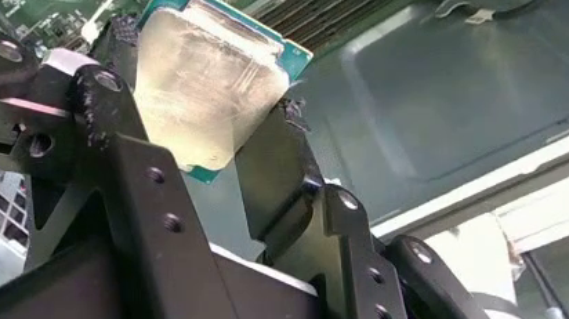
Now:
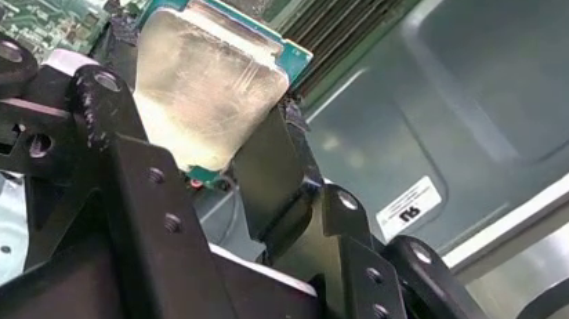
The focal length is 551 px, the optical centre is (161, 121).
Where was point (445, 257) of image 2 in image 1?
hidden
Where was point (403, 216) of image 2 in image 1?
hidden
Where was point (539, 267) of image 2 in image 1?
hidden
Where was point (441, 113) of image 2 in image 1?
[360, 129]
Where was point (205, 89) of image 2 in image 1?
moved
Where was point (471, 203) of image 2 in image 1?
[370, 205]
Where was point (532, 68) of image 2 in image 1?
[442, 106]
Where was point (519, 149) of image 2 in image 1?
[418, 169]
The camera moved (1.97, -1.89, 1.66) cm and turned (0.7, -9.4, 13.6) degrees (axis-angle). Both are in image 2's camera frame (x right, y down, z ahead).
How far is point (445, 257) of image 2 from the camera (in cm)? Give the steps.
Match in image 1: hidden, so can't triangulate
Estimated depth ≈ 19.8 cm
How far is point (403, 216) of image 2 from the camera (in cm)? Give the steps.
Match in image 1: hidden, so can't triangulate
Estimated depth ≈ 23.6 cm
